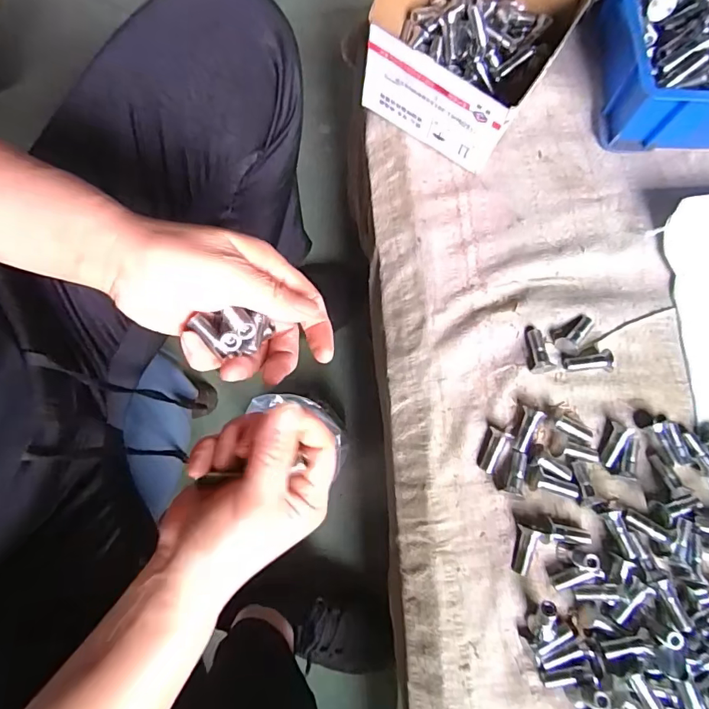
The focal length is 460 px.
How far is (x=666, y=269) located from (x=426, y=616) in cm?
36.0

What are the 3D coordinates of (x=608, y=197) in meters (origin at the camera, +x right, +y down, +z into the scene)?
(0.231, -0.143, 0.420)

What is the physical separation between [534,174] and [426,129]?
0.359ft

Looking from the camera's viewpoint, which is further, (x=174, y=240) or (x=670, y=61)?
(x=670, y=61)

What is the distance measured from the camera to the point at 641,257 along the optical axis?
0.412 m

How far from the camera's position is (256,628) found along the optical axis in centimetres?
48.5

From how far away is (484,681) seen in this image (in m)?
0.327

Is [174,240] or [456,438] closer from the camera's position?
[174,240]

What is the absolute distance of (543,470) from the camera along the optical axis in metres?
0.357

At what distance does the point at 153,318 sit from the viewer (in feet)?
0.848

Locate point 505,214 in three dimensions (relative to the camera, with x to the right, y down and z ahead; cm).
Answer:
(13.5, -12.5, 41.4)

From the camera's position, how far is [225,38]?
1.104ft

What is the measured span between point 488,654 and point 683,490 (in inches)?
7.67

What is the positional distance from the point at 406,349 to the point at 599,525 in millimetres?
202

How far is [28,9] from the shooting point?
82.0cm

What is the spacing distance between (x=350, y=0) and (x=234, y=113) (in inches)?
25.85

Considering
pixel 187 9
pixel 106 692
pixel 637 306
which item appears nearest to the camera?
pixel 106 692

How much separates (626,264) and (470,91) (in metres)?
0.204

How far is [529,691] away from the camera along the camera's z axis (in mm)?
328

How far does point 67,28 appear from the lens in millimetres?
832

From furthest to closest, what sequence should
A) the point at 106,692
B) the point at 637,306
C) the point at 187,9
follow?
the point at 637,306, the point at 187,9, the point at 106,692

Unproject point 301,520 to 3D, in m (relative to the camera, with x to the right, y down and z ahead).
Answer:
(-0.029, 0.090, 0.252)

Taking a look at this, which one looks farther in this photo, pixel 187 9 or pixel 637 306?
pixel 637 306
